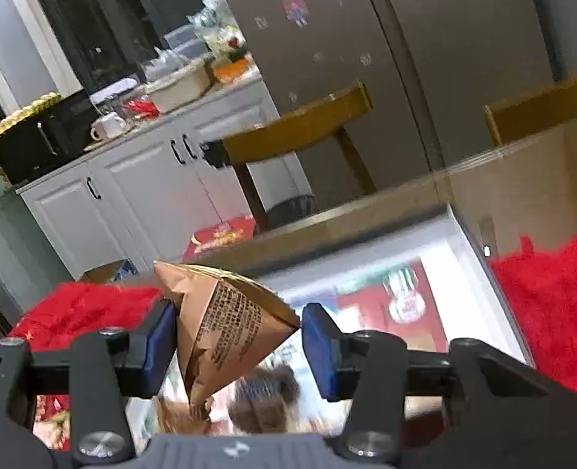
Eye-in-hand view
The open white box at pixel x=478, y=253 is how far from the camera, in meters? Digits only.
0.351

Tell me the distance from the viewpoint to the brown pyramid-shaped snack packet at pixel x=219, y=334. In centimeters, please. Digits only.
13.1

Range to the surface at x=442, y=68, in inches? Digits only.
51.2

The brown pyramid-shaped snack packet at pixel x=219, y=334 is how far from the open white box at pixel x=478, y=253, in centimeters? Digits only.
28.0

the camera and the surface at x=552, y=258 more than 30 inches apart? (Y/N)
N

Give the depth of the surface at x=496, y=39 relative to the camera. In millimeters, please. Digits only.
1244

